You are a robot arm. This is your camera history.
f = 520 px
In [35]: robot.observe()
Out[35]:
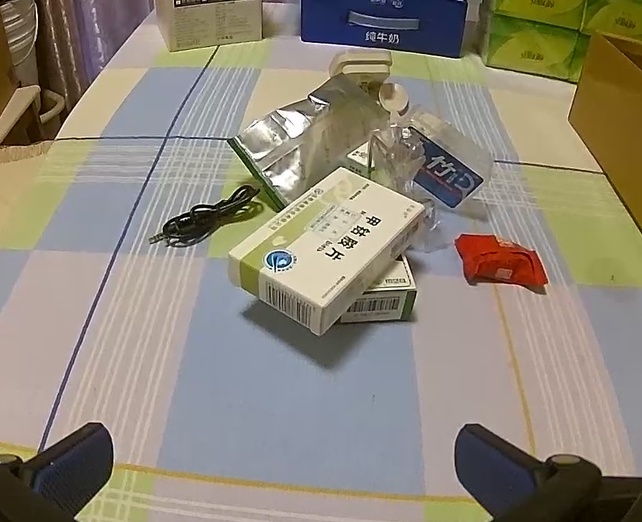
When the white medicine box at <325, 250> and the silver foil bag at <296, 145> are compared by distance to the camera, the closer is the white medicine box.
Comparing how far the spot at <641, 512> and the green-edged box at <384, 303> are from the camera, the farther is the green-edged box at <384, 303>.
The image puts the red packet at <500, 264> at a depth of 14.5in.
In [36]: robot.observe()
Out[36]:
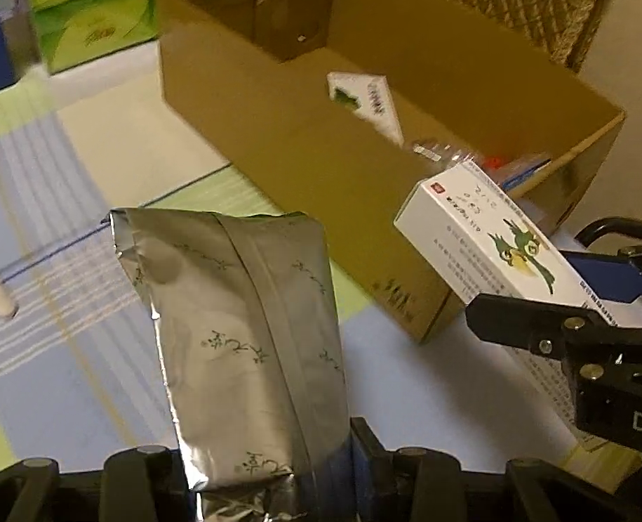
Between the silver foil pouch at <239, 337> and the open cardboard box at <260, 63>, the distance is 9.7in.
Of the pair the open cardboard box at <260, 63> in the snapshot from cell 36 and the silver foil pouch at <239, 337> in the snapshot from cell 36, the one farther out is the open cardboard box.
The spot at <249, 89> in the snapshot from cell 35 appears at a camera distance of 22.6in.
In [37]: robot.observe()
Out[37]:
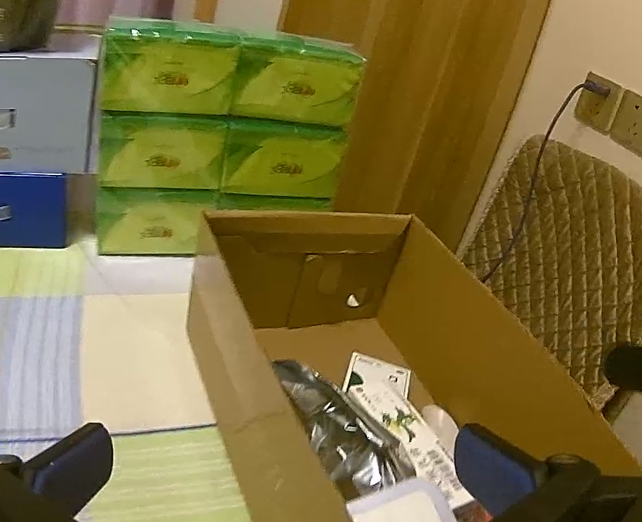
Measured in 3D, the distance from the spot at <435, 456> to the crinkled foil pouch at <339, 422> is 2.9in.
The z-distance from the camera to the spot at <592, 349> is 27.8in.
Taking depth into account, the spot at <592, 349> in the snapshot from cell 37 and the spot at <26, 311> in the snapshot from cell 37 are 29.1in apart.
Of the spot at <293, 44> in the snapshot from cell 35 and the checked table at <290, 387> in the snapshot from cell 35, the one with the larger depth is the spot at <293, 44> in the snapshot from cell 35.
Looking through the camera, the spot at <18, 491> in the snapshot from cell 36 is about 3.0in away.
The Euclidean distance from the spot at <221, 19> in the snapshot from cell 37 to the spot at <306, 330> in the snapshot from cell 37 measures 26.8in.
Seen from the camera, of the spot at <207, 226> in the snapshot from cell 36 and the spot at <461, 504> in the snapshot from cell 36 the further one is the spot at <207, 226> in the snapshot from cell 36.
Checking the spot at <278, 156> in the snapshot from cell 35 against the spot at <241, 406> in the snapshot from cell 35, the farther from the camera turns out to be the spot at <278, 156> in the snapshot from cell 35.
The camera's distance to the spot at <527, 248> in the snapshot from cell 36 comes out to 7.9in.
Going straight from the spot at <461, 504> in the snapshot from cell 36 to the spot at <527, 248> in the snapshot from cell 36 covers 5.6in.
